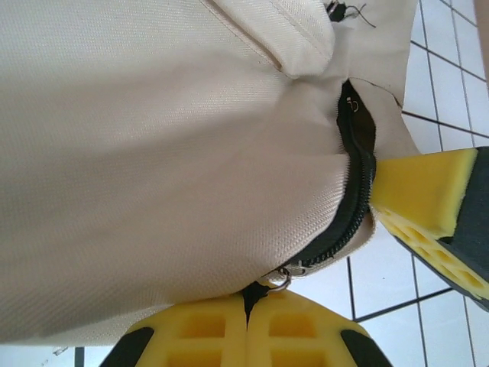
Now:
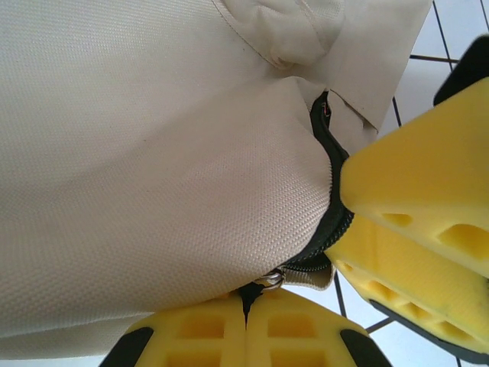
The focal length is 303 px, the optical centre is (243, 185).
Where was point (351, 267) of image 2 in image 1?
moved
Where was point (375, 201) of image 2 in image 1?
moved
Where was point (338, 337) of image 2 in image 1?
on the gripper
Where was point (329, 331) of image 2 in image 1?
on the gripper
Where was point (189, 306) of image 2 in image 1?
on the gripper
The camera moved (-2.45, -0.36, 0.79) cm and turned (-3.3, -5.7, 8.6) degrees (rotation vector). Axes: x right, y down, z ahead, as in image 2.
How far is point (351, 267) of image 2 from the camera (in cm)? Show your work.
In image 1: it moved, so can't triangulate
Depth ≈ 10.0 cm
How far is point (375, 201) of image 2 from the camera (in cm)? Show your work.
In image 1: it moved, so can't triangulate
Depth ≈ 6.9 cm
